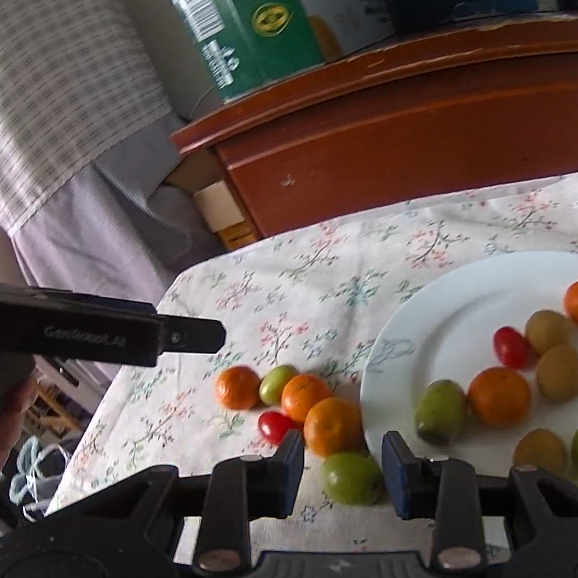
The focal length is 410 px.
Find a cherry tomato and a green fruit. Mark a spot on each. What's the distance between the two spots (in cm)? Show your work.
Cherry tomato: at (510, 347), depth ≈ 21.3 cm
Green fruit: at (351, 478), depth ≈ 19.4 cm
Offset across the image ≈ 11.0 cm
Depth offset = 21.3 - 19.4 = 1.9 cm
Total distance = √(offset across the image² + depth offset²) = √(11.0² + 1.9²) = 11.2 cm
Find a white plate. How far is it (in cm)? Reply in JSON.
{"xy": [454, 316], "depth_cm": 26.1}
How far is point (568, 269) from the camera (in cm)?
24.3
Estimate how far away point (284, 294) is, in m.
0.372
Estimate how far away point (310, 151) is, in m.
0.354
